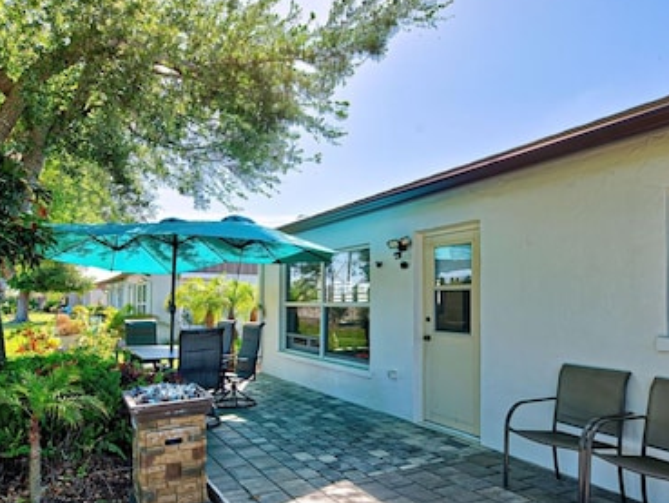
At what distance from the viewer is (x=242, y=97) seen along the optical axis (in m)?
6.72

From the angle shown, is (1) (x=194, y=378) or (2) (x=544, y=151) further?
(1) (x=194, y=378)

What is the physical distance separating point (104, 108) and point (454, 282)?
513 centimetres

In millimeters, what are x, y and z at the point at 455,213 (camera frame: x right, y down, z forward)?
(1373, -426, 5758)

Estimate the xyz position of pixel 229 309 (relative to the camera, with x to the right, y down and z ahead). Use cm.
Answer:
(-321, 176, 1370)

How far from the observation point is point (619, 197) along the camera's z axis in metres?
4.23

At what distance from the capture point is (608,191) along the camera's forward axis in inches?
170

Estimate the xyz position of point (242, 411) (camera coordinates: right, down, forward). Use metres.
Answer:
(-1.35, 2.29, 6.49)

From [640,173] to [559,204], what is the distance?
0.71 meters

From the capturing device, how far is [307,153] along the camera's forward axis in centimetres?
798

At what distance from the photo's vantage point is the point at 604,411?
4015 mm

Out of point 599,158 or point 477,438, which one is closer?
point 599,158

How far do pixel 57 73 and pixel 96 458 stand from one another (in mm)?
4776

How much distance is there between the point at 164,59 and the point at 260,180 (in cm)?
272

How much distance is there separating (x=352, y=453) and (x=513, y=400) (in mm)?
1718

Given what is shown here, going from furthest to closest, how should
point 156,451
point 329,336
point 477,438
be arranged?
point 329,336 > point 477,438 > point 156,451

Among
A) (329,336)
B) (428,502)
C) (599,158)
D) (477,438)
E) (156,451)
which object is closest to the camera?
(156,451)

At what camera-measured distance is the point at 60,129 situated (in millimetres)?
6067

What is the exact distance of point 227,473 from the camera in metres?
4.15

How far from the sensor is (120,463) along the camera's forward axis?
3.85 m

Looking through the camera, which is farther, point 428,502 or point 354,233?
point 354,233

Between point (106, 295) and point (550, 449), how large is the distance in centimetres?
3547

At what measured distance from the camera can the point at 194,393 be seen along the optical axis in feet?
11.3
